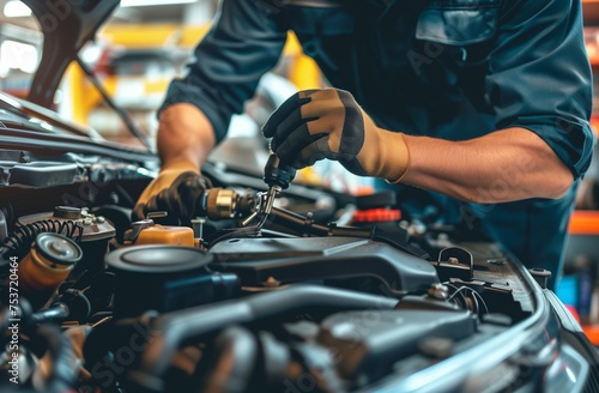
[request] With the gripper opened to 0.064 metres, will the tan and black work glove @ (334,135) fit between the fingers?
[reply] no
